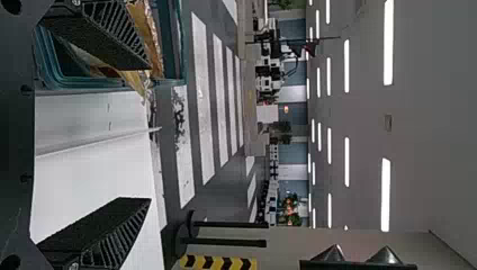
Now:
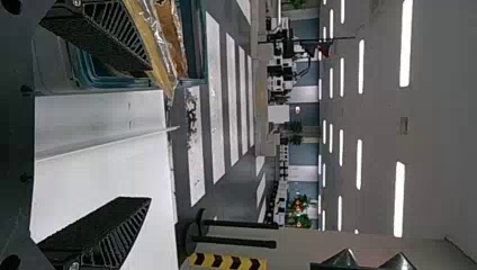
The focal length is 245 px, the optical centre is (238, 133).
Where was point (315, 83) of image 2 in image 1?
[303, 83]
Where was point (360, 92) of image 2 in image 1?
[346, 91]
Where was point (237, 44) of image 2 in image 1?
[224, 44]
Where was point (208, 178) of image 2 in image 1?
[198, 179]
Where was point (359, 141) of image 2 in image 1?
[346, 139]
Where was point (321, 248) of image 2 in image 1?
[310, 245]
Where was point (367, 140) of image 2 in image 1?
[354, 137]
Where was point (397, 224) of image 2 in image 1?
[384, 219]
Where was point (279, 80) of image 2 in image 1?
[267, 80]
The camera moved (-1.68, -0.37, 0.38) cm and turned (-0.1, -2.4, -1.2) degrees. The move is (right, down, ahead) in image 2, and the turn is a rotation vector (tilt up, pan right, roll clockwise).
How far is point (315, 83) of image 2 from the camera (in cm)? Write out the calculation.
Same point in image 1: (303, 83)
Lens distortion: small
With the camera's turn undone = (303, 83) rotated by (0.1, 2.4, 1.2) degrees = (315, 83)
Shift in x = 315 − 315 = 0 px, too small to triangulate
Depth by eye ≈ 1322.3 cm
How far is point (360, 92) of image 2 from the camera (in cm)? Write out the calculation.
Same point in image 1: (346, 91)
Lens distortion: small
With the camera's turn undone = (346, 91) rotated by (0.1, 2.4, 1.2) degrees = (359, 92)
Shift in x = 359 − 360 = -1 px, too small to triangulate
Depth by eye ≈ 599.1 cm
